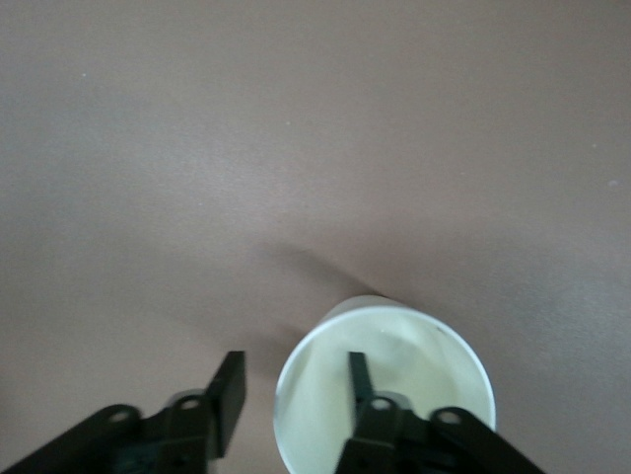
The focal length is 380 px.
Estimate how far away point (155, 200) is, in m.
0.220
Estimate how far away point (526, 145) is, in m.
0.205
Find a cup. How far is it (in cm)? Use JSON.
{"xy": [419, 359], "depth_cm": 19.1}
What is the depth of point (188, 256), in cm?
22.0
